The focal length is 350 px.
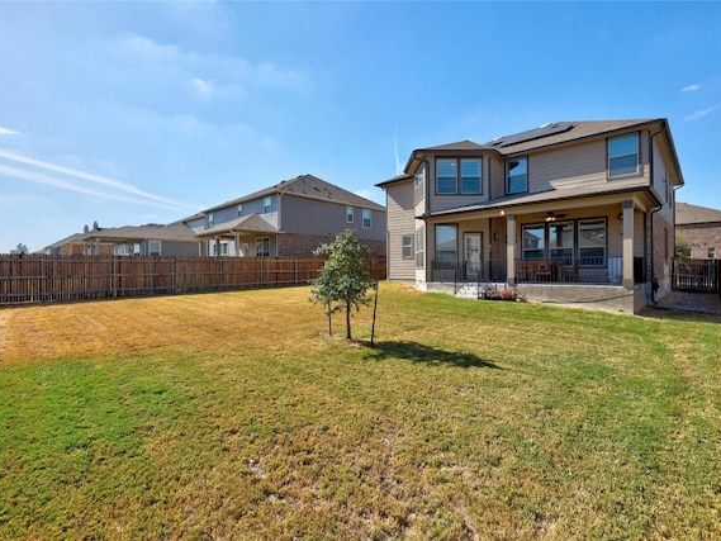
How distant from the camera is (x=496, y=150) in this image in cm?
1513

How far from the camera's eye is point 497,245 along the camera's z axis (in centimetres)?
1527

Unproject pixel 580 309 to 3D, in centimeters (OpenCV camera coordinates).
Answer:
(674, 120, 1066)

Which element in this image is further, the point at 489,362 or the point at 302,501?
the point at 489,362

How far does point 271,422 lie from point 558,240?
1390 cm

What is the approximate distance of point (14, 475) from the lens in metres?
2.76

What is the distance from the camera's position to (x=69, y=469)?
9.38 feet

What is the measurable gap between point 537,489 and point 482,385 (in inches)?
77.0

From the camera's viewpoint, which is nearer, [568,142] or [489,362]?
[489,362]

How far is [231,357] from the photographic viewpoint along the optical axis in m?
5.74

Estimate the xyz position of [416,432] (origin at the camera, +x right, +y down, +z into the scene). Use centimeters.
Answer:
(56, 163, 350)

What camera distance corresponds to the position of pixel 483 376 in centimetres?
500

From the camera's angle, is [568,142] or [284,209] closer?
[568,142]

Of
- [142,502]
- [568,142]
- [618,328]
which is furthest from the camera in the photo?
[568,142]

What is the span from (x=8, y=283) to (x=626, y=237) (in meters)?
20.0

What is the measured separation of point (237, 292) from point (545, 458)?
1565 centimetres

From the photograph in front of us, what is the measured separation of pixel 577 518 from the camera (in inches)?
96.7

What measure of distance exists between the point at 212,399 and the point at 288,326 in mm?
4208

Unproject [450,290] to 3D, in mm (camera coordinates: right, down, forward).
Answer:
(3720, 844, 14422)

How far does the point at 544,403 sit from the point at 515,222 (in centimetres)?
1086

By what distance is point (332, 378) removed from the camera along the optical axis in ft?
16.1

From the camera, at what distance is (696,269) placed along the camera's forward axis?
18883 millimetres

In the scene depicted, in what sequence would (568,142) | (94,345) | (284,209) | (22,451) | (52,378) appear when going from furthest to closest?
(284,209) > (568,142) > (94,345) > (52,378) > (22,451)
